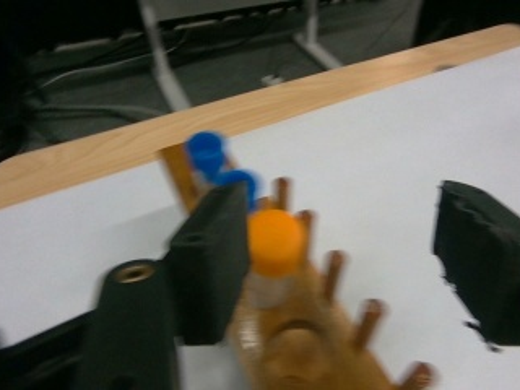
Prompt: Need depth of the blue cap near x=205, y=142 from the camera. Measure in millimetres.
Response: Approximately 150 mm.

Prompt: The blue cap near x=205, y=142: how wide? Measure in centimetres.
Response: Best guess: 1.4 cm.

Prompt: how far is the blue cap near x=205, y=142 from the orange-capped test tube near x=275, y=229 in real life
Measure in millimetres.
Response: Somewhere around 60 mm.

